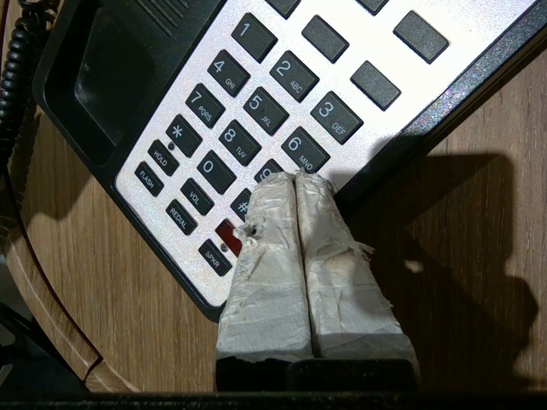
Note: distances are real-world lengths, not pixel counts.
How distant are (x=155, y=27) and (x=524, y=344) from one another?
0.19 meters

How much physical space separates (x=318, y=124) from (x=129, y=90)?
92 mm

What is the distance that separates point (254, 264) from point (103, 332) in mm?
175

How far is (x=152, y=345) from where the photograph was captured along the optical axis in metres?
0.20

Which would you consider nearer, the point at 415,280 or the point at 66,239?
the point at 415,280

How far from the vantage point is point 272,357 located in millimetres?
68

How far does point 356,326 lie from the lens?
74 millimetres

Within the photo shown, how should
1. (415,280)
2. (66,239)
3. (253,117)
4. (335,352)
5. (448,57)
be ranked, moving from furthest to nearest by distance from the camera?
(66,239) > (415,280) > (253,117) > (448,57) > (335,352)

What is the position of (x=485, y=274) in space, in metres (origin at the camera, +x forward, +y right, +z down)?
(0.146, 0.084, 0.028)

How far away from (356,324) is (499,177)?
10.2 centimetres

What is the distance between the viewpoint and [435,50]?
0.329ft

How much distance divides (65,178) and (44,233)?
43mm

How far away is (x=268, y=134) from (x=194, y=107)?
3.2cm

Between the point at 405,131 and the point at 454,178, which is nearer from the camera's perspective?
the point at 405,131

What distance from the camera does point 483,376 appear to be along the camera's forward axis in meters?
0.15

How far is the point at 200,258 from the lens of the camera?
151 mm

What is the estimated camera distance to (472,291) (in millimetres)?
148

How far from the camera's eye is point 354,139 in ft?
0.37

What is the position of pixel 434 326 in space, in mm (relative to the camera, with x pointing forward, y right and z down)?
(155, 68, 51)

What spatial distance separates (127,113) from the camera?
16.3 centimetres

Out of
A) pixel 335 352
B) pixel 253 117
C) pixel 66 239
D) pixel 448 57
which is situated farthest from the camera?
pixel 66 239

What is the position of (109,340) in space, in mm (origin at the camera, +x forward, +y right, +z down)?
(214, -98, 81)

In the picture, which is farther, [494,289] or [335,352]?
[494,289]
